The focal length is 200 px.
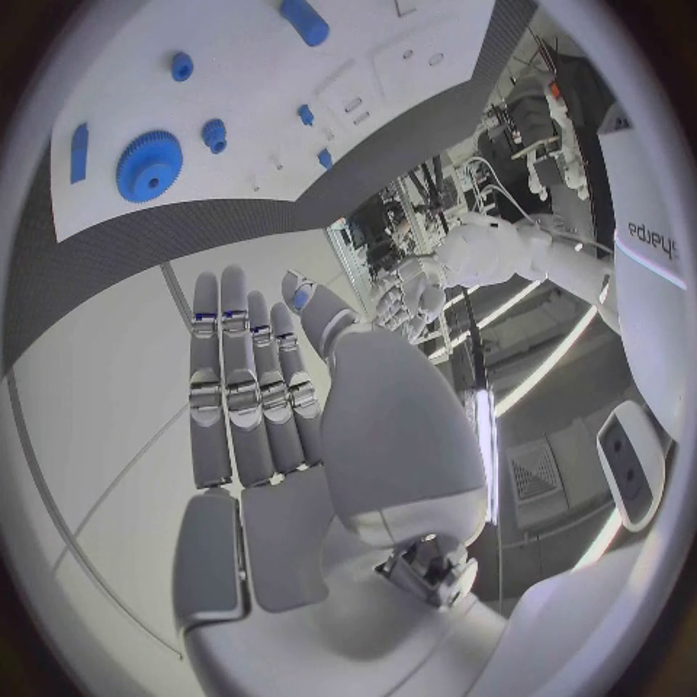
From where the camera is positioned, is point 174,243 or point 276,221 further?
point 276,221

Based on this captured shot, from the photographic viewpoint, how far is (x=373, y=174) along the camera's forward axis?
0.469m

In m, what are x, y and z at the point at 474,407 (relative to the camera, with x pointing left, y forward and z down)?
(-0.469, 0.592, 0.166)

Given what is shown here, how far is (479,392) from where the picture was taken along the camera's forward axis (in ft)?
1.975

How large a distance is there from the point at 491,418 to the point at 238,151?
0.822m

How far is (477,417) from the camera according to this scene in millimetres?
570

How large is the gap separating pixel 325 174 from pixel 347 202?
0.277m

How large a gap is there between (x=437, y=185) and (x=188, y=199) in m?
0.839

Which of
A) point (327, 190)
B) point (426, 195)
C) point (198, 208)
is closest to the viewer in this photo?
point (198, 208)

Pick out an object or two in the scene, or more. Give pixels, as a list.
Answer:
- board [233, 60]
- gear [150, 163]

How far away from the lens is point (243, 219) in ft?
1.087

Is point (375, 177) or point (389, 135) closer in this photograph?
point (389, 135)

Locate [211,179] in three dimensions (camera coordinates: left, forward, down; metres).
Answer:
(0.162, 0.177, -0.169)

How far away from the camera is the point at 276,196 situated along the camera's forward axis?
1.068 feet

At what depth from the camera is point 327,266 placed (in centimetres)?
119.8

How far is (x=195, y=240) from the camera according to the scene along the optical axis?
10.70 inches

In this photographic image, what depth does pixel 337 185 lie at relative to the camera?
0.431m

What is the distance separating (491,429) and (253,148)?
811mm
